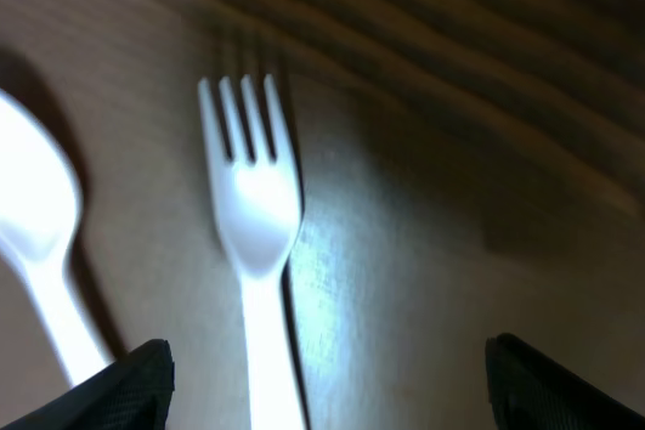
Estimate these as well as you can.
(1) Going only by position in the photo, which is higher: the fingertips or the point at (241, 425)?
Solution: The fingertips are higher in the photo.
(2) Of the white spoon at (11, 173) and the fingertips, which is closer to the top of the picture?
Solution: The white spoon at (11, 173) is closer to the top edge than the fingertips.
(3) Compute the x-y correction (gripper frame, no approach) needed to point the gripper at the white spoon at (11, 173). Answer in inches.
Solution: Move 3.7 in left and 1.3 in up.
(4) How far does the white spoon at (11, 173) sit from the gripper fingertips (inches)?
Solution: About 4.2 in straight-line.
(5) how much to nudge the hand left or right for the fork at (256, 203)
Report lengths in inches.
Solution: Just about 0.9 in left.
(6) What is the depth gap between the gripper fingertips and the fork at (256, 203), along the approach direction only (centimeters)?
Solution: Something like 3.6 cm.
